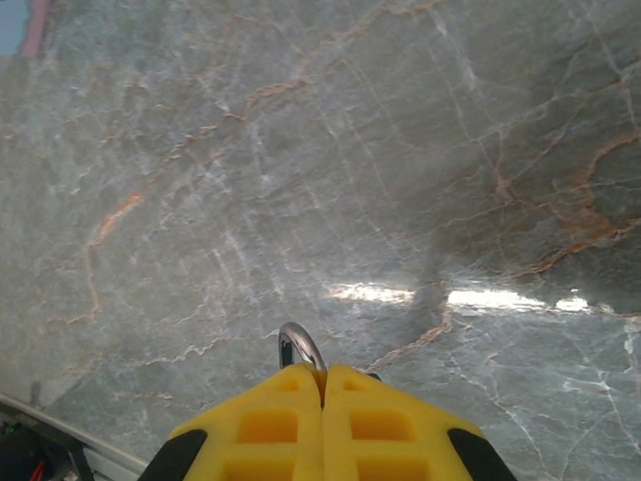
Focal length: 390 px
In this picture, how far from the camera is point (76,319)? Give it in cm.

28cm

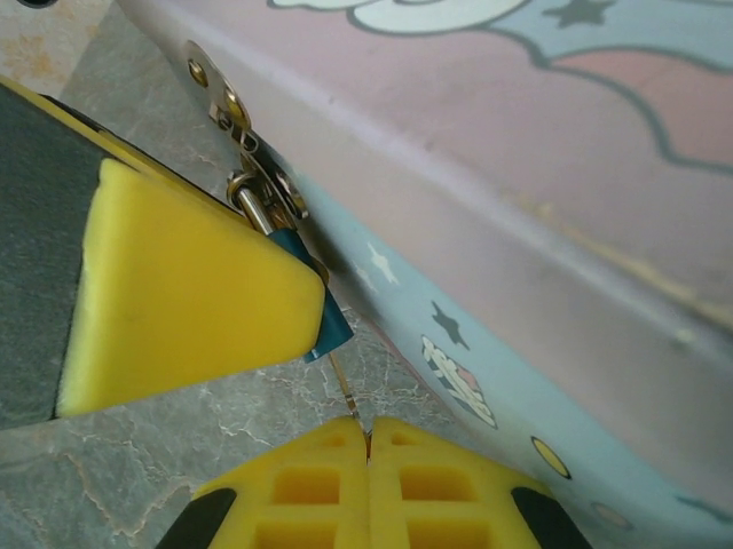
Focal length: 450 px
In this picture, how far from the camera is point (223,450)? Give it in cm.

20cm

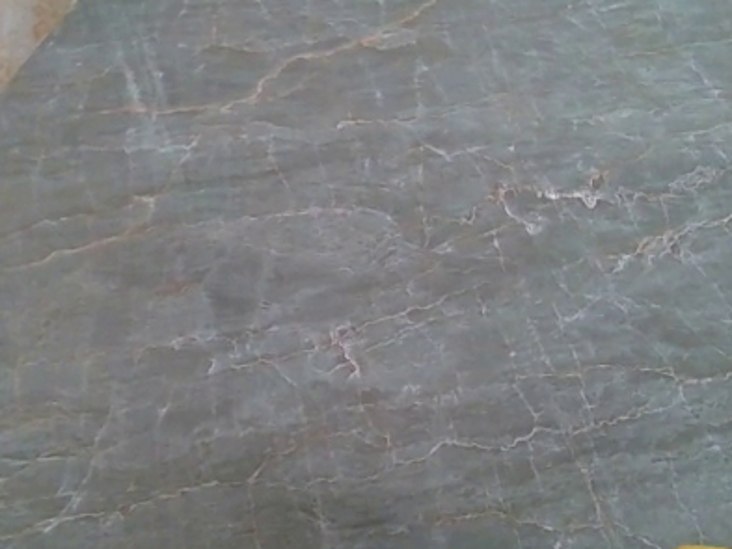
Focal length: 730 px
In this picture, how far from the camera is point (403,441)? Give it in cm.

22cm

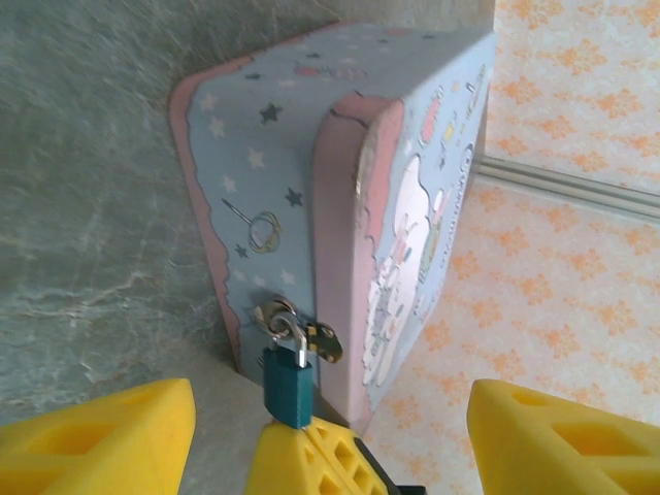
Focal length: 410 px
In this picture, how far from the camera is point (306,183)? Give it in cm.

11cm

